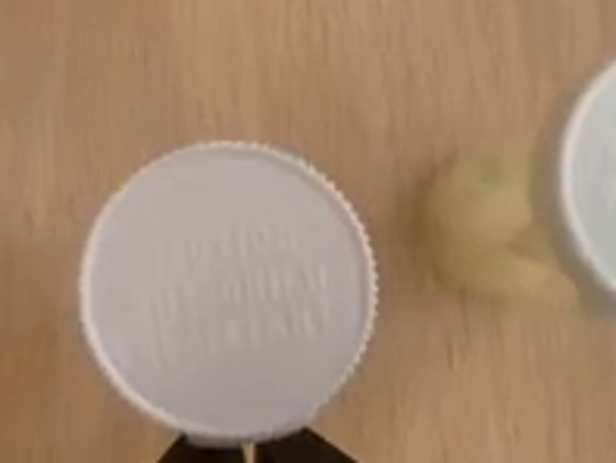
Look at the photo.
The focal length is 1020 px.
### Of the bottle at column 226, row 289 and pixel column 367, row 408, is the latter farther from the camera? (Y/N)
Y

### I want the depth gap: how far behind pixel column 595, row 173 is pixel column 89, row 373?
56mm

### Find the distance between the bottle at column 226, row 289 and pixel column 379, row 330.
68mm

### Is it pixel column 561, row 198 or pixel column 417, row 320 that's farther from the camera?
Pixel column 417, row 320

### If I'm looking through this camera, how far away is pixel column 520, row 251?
137mm

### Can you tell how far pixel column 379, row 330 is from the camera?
156mm

